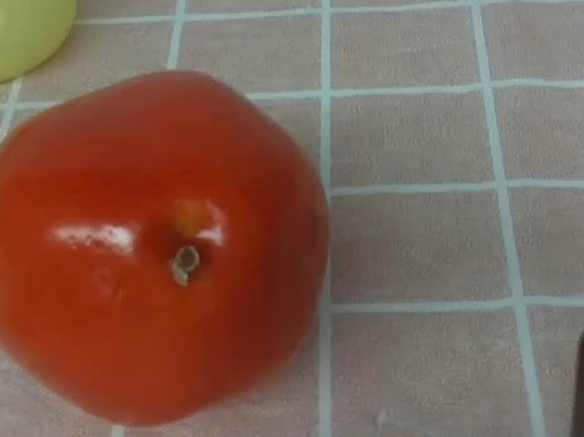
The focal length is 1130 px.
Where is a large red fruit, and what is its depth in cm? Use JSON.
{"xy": [153, 205], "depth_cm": 22.0}
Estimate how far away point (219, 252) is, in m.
0.222
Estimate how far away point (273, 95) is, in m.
0.347
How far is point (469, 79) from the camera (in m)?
0.345
